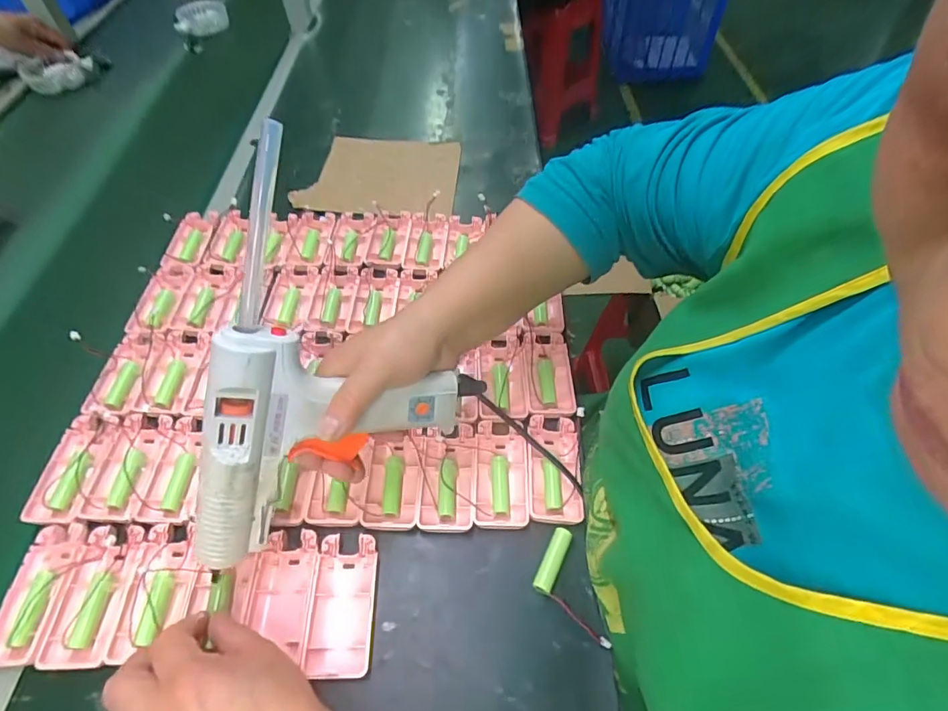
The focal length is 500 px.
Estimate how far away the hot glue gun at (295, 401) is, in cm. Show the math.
Endpoints: (264, 122), (264, 543)
Physical size ≈ 29.3 cm
Size in the image = 543 - 122 = 421 px
Depth = focal length × physical size / size in the image = 500 × 29.3 / 421 = 34.8 cm
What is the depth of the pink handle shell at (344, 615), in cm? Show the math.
Endpoints: (339, 534), (328, 679)
Physical size ≈ 10.7 cm
Size in the image = √((339 - 328)² + (679 - 534)²) = 145 px
Depth = focal length × physical size / size in the image = 500 × 10.7 / 145 = 36.9 cm
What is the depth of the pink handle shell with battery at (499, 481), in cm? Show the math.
Endpoints: (501, 421), (500, 529)
Physical size ≈ 9.3 cm
Size in the image = √((501 - 500)² + (529 - 421)²) = 108 px
Depth = focal length × physical size / size in the image = 500 × 9.3 / 108 = 43.1 cm
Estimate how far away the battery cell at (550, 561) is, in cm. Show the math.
Endpoints: (565, 527), (540, 593)
Physical size ≈ 5.5 cm
Size in the image = √((565 - 540)² + (593 - 527)²) = 71 px
Depth = focal length × physical size / size in the image = 500 × 5.5 / 71 = 38.7 cm
